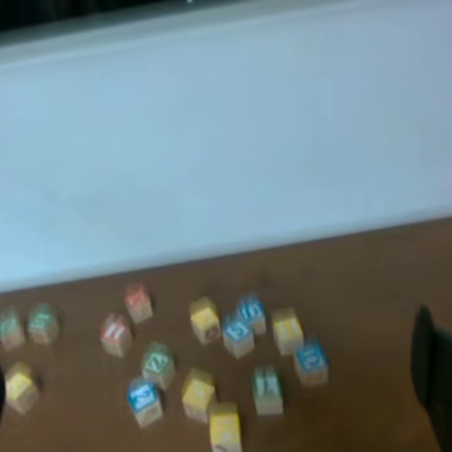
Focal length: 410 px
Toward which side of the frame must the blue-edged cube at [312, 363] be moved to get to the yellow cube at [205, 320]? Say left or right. left
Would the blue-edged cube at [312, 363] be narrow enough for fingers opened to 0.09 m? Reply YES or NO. YES
